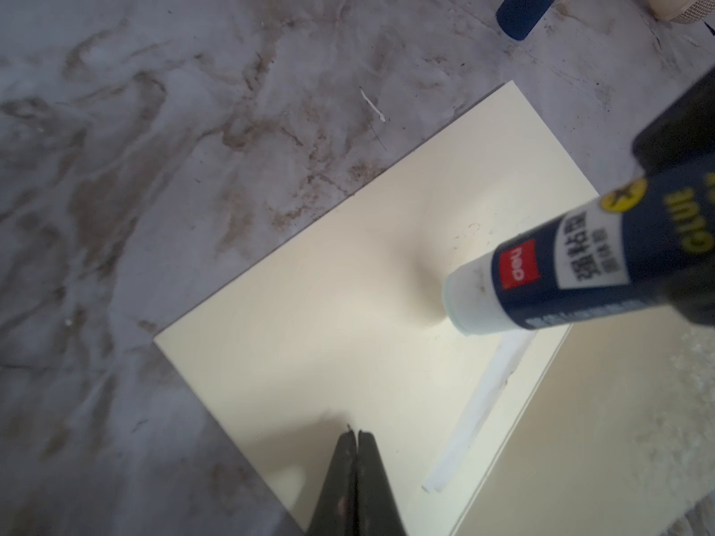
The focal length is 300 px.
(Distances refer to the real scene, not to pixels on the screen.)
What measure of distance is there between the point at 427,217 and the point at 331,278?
5.4 cm

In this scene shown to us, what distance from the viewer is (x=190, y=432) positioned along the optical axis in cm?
8.4

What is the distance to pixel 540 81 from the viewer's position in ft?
0.664

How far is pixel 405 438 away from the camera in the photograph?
0.340ft

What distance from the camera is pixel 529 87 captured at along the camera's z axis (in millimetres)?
196

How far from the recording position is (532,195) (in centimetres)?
16.5

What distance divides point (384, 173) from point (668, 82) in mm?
315

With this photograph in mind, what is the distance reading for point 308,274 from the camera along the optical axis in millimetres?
109

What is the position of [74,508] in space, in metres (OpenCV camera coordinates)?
(-0.071, 0.056, 0.072)

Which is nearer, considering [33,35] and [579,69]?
[33,35]

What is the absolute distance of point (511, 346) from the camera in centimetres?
13.0

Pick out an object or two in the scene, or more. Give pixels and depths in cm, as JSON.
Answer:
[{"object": "white strip", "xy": [478, 408], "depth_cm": 11.6}]

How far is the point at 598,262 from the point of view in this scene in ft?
0.199

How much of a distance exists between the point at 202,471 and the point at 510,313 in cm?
9.5

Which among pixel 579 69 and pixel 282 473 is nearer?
pixel 282 473

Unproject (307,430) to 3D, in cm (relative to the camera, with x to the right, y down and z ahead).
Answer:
(-1.6, 4.9, 9.4)

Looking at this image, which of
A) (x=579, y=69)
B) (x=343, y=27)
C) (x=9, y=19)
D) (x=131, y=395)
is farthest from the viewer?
(x=579, y=69)

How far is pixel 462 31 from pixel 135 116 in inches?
7.26
